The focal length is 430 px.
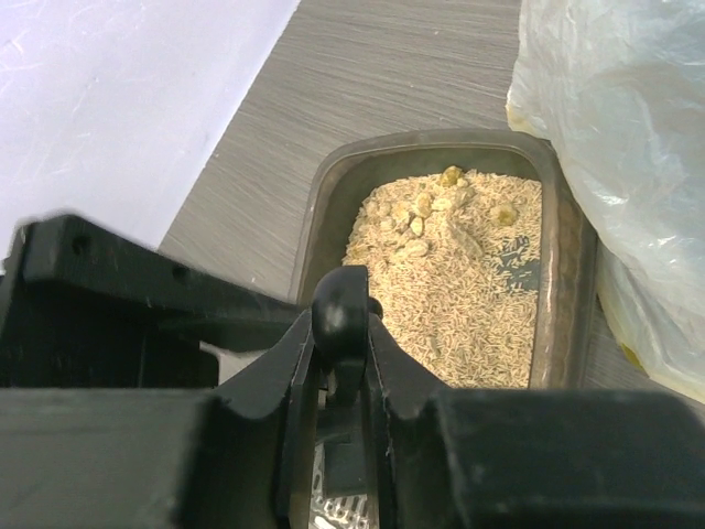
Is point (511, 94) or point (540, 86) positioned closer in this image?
point (540, 86)

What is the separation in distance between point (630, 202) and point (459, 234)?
0.672 feet

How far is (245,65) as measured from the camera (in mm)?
711

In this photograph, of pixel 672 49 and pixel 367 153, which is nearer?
pixel 672 49

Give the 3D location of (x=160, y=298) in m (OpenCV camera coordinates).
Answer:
(-0.061, 0.009, 0.140)

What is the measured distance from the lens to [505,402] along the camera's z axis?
0.111 ft

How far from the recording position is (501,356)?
375mm

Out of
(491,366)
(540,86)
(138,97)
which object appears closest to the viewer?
(540,86)

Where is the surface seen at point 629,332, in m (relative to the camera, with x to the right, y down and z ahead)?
(0.205, 0.045, 0.311)

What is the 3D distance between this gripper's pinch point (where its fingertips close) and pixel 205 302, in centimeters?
4.7

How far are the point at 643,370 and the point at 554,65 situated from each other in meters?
0.251

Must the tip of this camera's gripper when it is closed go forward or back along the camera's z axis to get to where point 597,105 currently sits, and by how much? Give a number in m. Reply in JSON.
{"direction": "forward", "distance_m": 0.023}

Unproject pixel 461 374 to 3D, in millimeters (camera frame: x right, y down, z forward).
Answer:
(102, 93, 383)

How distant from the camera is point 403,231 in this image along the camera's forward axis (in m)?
0.434

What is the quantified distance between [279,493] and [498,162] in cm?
37.5

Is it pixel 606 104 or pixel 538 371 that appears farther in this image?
pixel 538 371

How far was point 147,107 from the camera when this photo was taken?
642 mm

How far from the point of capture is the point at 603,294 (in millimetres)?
335

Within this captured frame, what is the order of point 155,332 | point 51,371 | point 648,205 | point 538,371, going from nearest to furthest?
point 51,371 → point 155,332 → point 648,205 → point 538,371

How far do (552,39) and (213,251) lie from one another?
1.704 ft

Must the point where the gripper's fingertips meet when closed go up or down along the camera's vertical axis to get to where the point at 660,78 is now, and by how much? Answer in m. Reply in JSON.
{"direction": "up", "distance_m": 0.082}

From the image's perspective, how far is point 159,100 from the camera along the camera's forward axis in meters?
0.650

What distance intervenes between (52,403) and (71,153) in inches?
27.33

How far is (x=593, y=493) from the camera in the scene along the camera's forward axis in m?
0.030

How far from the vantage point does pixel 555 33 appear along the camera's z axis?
0.625 ft

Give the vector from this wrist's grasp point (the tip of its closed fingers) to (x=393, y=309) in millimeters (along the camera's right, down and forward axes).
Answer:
(48, 21, 273)

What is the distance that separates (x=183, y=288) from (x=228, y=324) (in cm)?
2.3
